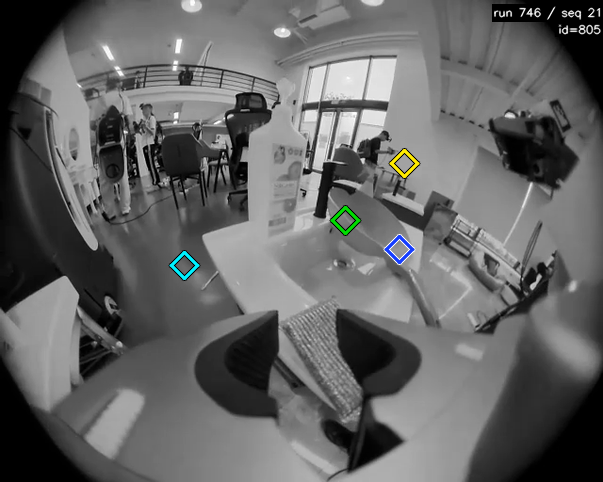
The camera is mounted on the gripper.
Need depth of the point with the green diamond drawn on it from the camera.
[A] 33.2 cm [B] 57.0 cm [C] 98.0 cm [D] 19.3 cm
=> A
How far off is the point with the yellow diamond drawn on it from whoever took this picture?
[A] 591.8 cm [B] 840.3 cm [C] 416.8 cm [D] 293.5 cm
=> D
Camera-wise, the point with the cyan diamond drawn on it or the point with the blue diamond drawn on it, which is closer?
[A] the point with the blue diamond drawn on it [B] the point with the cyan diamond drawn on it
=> A
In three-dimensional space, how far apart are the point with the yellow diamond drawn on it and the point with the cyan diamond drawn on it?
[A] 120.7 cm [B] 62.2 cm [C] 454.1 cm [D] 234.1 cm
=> C
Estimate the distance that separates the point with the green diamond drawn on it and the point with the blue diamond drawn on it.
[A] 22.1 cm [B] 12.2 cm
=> A
